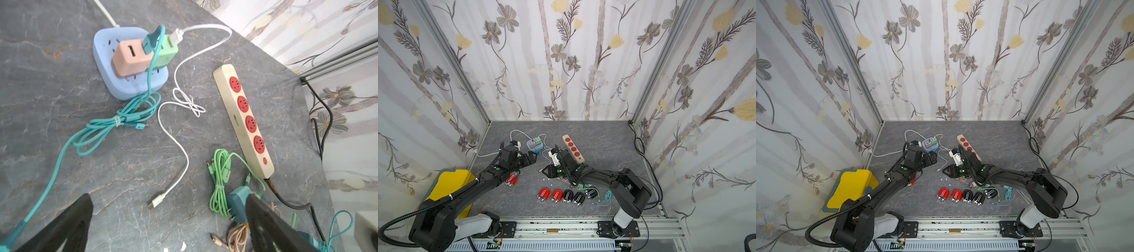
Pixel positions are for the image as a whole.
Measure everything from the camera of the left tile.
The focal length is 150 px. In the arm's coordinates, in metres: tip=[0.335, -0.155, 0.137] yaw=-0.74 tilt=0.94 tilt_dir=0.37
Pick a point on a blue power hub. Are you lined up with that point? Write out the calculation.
Blue power hub: at (130, 85)
Where the gripper would land if it went straight down: (121, 188)
Offset right in the picture: about -0.007 m, ignoring height (the point only appears right of the landing spot because of the viewpoint)
Offset up in the picture: about 0.123 m
Picture right, in the arm's axes = (cos(yaw), sin(yaw)) = (cos(-0.74), sin(-0.74)) = (0.738, -0.674)
Picture up, in the arm's axes = (-sin(yaw), cos(yaw)) = (0.674, 0.738)
Move = offset right * picture right + offset up * picture up = -0.007 * (0.738, -0.674) + 0.123 * (0.674, 0.738) = (0.078, 0.095) m
New position = tip + move = (0.335, -0.155) + (0.078, 0.095) = (0.413, -0.060) m
Length of the move = sqrt(0.078^2 + 0.095^2) = 0.123 m
Lined up (within 0.02 m)? 0.123 >= 0.02, so no
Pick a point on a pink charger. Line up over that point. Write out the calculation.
Pink charger: at (130, 57)
Where the gripper would land if it went straight down: (121, 188)
Offset right in the picture: about -0.021 m, ignoring height (the point only appears right of the landing spot because of the viewpoint)
Offset up in the picture: about 0.130 m
Picture right, in the arm's axes = (cos(yaw), sin(yaw)) = (cos(-0.74), sin(-0.74)) = (0.738, -0.674)
Picture up, in the arm's axes = (-sin(yaw), cos(yaw)) = (0.674, 0.738)
Move = offset right * picture right + offset up * picture up = -0.021 * (0.738, -0.674) + 0.130 * (0.674, 0.738) = (0.072, 0.110) m
New position = tip + move = (0.335, -0.155) + (0.072, 0.110) = (0.407, -0.045) m
Length of the move = sqrt(0.072^2 + 0.110^2) = 0.131 m
Lined up to begin with (within 0.02 m)? 0.131 >= 0.02, so no
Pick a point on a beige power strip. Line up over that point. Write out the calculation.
Beige power strip: at (243, 118)
Where the gripper would land if it went straight down: (121, 188)
Offset right in the picture: about 0.240 m
Offset up in the picture: about 0.121 m
Picture right, in the arm's axes = (cos(yaw), sin(yaw)) = (cos(-0.74), sin(-0.74)) = (0.738, -0.674)
Picture up, in the arm's axes = (-sin(yaw), cos(yaw)) = (0.674, 0.738)
Move = offset right * picture right + offset up * picture up = 0.240 * (0.738, -0.674) + 0.121 * (0.674, 0.738) = (0.259, -0.072) m
New position = tip + move = (0.335, -0.155) + (0.259, -0.072) = (0.594, -0.227) m
Length of the move = sqrt(0.259^2 + (-0.072)^2) = 0.269 m
Lined up to begin with (within 0.02 m)? 0.269 >= 0.02, so no
